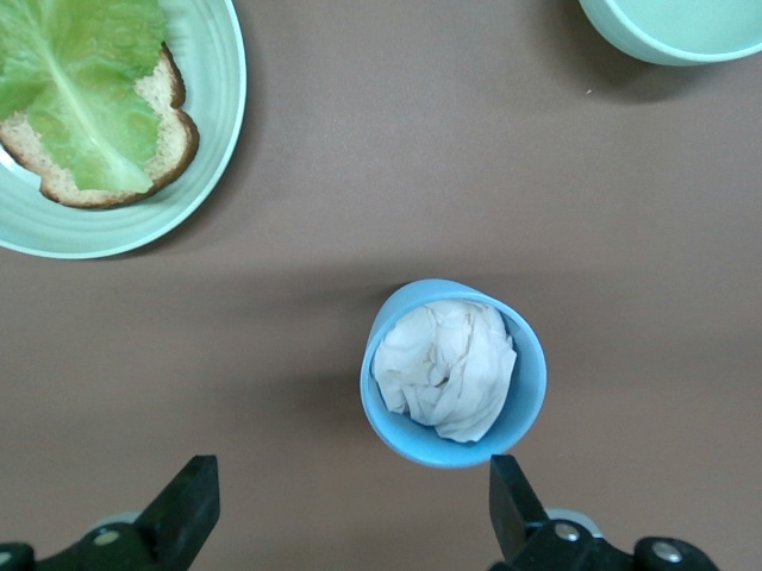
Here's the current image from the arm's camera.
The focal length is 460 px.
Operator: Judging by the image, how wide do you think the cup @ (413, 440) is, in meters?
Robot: roughly 0.080 m
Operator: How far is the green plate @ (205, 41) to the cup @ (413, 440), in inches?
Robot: Somewhere around 9.5 in.
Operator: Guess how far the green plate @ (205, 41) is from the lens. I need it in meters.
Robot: 0.256 m.
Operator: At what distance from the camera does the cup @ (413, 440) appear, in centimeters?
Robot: The depth is 21.4 cm.
